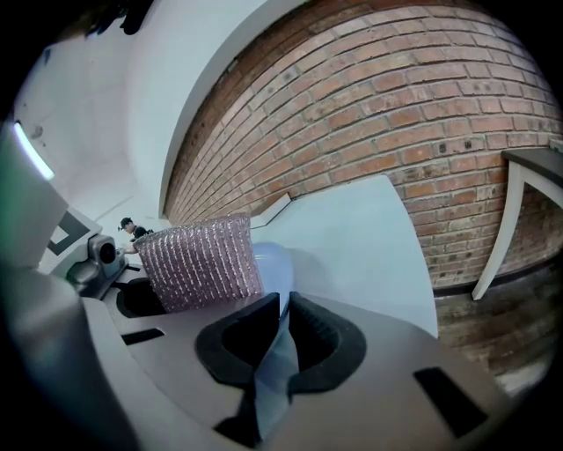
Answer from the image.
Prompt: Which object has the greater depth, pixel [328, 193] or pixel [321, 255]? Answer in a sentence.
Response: For pixel [328, 193] versus pixel [321, 255], the deeper object is pixel [328, 193].

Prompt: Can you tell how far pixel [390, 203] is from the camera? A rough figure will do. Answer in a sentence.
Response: The z-distance from the camera to pixel [390, 203] is 22 cm.

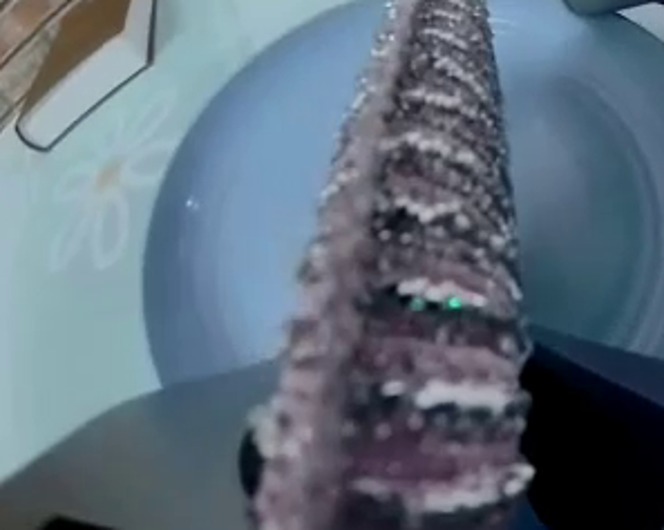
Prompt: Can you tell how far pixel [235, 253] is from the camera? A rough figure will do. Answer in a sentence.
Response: The z-distance from the camera to pixel [235, 253] is 17 cm.

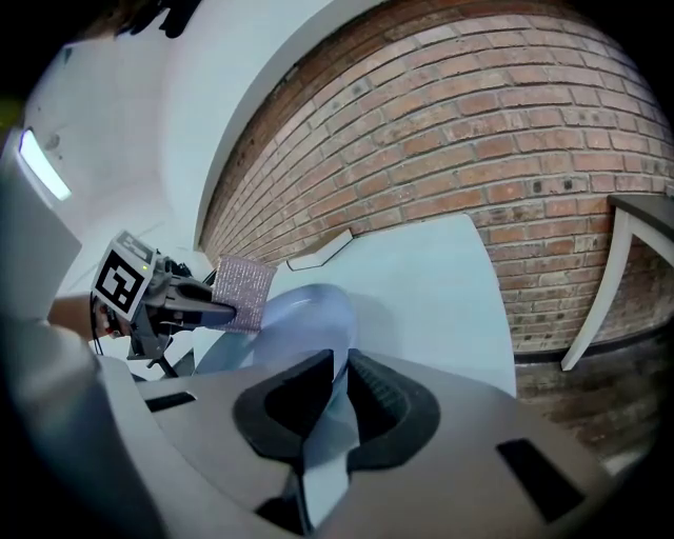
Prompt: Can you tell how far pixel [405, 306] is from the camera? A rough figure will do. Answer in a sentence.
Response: The z-distance from the camera to pixel [405, 306] is 18 cm.

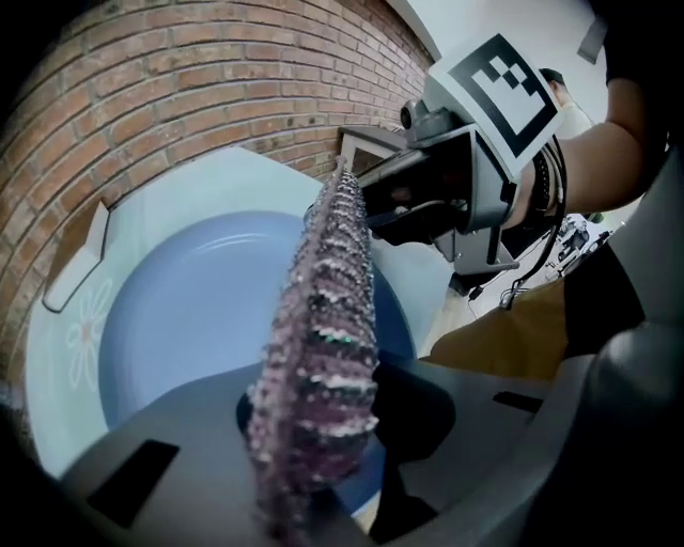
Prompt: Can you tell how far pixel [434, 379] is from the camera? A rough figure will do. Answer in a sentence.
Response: The z-distance from the camera to pixel [434, 379] is 5 cm.

